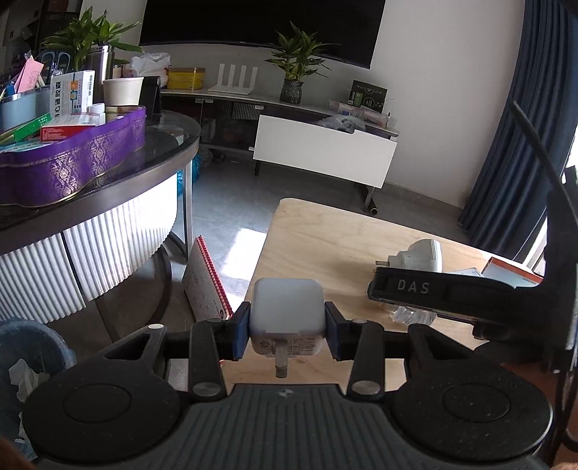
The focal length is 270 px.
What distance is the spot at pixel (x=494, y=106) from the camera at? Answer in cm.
109.8 cm

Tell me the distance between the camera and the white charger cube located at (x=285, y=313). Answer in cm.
12.6 cm

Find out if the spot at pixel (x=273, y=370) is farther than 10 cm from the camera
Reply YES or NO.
YES

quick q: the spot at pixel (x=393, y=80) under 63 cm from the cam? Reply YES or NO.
NO

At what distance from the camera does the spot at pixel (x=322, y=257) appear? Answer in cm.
30.9 cm

